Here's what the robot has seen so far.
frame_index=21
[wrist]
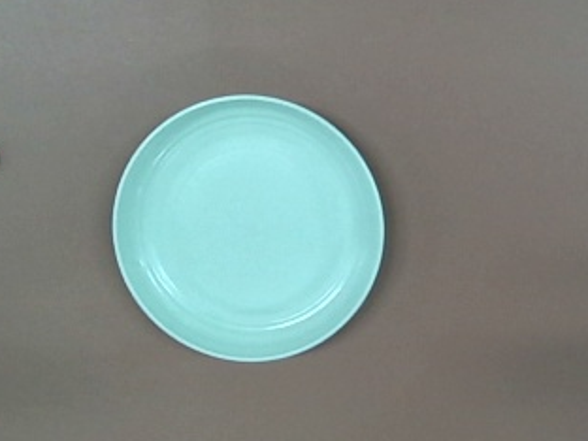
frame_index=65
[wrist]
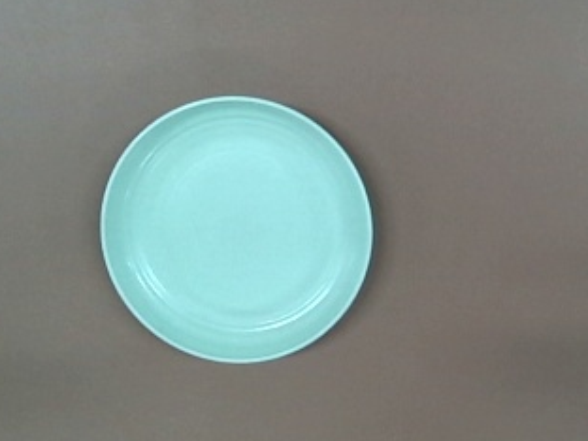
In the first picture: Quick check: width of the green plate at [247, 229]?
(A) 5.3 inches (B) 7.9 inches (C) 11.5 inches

B

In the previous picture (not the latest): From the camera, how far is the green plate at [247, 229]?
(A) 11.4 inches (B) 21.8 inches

B

